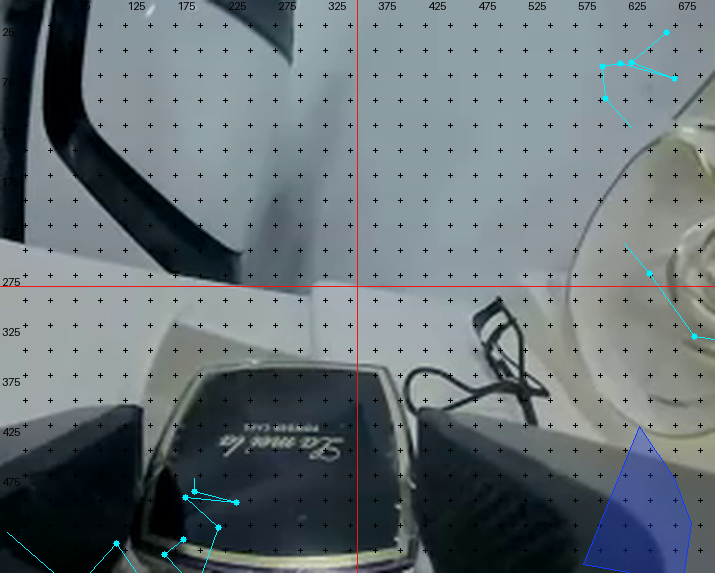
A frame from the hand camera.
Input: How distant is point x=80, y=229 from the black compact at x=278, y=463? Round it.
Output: I get 18 inches.
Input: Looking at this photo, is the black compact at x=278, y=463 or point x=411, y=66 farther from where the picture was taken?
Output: That would be point x=411, y=66.
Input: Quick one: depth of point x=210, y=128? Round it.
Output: Around 17 inches.
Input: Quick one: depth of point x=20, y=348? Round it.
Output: Its depth is about 8 inches.
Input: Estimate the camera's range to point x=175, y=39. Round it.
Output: 14 inches, roughly.
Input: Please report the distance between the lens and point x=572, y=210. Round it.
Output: I'd say 10 inches.
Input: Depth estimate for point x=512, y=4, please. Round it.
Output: Roughly 12 inches from the viewpoint.
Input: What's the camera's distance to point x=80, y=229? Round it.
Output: Maybe 16 inches.
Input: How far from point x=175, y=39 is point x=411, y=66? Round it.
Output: roughly 11 inches
